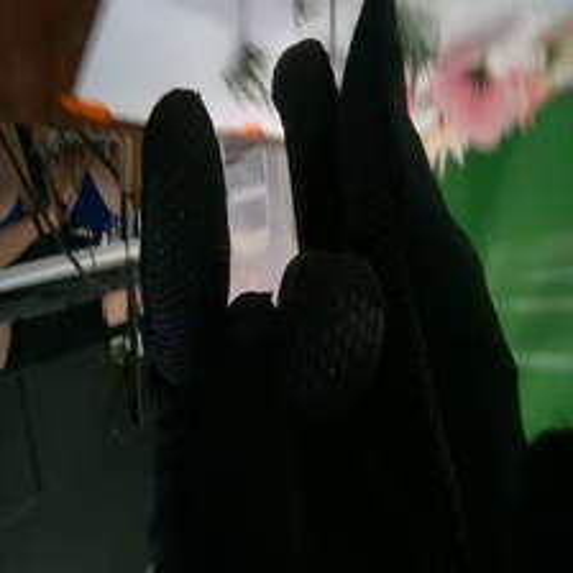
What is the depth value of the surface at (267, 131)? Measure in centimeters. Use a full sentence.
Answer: The surface at (267, 131) appears at a camera distance of 22.8 centimeters.
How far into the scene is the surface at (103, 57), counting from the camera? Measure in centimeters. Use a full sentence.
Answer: The surface at (103, 57) has a depth from the camera of 12.2 centimeters.
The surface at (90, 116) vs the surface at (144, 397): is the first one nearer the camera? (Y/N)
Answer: Y
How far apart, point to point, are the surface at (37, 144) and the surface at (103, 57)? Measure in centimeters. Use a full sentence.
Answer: distance from the surface at (37, 144) to the surface at (103, 57) is roughly 91.8 centimeters
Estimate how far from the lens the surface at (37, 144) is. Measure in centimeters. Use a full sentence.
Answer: Judging by eye, the surface at (37, 144) is 78.6 centimeters from the camera.
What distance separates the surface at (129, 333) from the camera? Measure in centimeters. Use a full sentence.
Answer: The camera sees the surface at (129, 333) at a depth of 70.1 centimeters.
